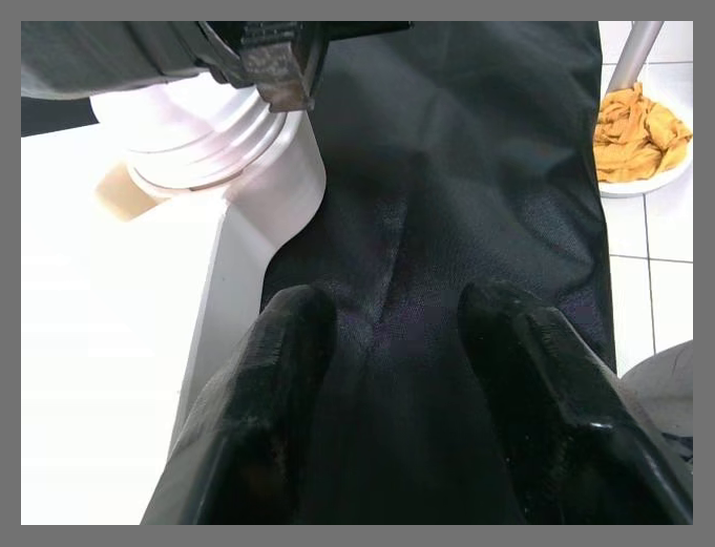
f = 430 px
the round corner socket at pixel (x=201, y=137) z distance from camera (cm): 11.1
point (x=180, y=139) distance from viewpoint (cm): 11.1
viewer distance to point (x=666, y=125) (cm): 87.3
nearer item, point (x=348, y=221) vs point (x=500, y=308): point (x=500, y=308)
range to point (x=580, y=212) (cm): 13.7
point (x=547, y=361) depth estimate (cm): 6.4
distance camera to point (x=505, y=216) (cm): 14.2
